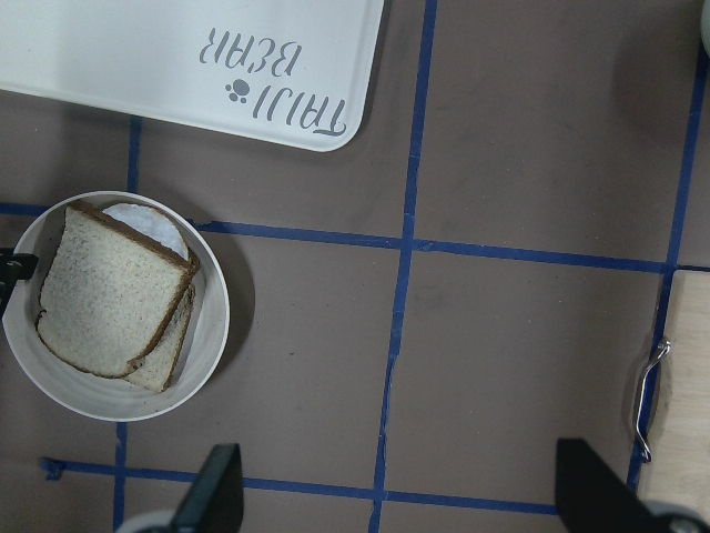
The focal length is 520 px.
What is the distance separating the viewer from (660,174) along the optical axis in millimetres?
451

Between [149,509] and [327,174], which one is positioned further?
[149,509]

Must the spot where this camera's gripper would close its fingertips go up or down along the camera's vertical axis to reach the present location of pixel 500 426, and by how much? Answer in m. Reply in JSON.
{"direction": "down", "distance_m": 0.091}

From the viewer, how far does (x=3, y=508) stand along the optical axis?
0.492m

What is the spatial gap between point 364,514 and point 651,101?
454 millimetres

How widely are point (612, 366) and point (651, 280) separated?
8.6 cm

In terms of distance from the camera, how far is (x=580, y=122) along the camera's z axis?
1.464 feet

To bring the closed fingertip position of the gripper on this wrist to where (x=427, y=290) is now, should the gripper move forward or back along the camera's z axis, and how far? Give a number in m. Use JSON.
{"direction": "forward", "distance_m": 0.304}

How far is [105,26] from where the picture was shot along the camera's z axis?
1.430 ft

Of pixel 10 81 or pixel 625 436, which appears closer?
pixel 10 81

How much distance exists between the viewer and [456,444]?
48.2cm

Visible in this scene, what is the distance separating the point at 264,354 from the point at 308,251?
0.104 metres

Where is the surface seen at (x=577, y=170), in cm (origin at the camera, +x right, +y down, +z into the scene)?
(19.2, -8.4, 45.1)

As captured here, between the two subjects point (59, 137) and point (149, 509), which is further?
point (149, 509)

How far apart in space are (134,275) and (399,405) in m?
0.257

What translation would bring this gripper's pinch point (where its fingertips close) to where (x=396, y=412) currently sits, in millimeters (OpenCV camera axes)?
(25, 78, 318)

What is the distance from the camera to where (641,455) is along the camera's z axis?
0.480m

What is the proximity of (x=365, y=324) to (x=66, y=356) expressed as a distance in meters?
0.260

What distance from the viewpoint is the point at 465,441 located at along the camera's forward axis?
0.481 m

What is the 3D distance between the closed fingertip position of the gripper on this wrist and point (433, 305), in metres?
0.312

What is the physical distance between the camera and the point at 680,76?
0.441 meters

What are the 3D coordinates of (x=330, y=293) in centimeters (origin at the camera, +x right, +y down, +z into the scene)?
(-2.5, 2.5, 46.5)

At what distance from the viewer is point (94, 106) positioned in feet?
1.446

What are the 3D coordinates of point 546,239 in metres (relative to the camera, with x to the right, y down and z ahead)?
(0.168, -0.024, 0.458)

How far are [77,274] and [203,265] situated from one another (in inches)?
3.93
